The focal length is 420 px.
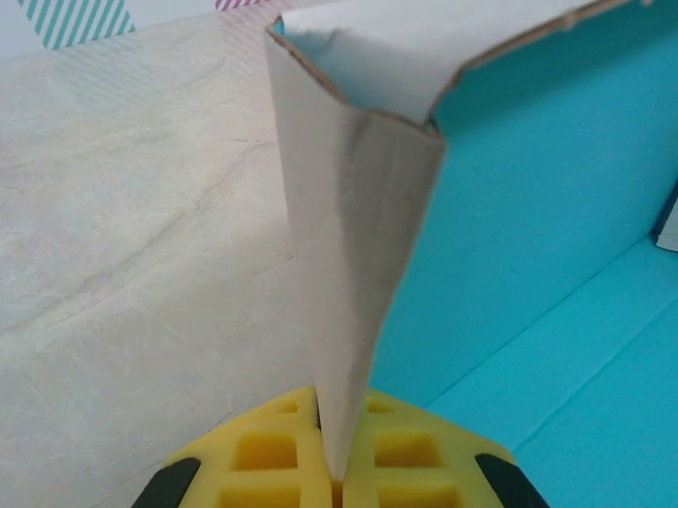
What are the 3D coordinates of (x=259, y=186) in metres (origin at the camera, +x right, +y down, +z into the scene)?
(-0.045, -0.042, 0.253)

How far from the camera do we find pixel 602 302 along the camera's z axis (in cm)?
18.1

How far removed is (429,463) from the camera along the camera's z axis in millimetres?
68

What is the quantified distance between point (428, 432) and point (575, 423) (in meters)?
0.110

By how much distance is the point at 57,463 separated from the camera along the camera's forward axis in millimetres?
155

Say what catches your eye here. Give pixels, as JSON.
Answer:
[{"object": "paper box", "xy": [550, 212]}]

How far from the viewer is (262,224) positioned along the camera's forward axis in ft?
0.758

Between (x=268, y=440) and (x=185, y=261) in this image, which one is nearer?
(x=268, y=440)

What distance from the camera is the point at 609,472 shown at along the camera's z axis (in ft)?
0.449

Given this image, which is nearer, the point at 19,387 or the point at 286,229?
the point at 19,387

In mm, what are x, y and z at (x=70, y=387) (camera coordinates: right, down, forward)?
(-111, 56, 175)

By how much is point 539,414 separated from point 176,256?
0.596ft

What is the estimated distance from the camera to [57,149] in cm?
29.5

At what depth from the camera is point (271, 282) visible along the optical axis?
0.205 m

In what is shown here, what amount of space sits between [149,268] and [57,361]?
0.192 ft

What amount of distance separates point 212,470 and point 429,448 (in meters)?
0.034

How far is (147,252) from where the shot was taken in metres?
0.223

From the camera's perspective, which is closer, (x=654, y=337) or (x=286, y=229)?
(x=654, y=337)
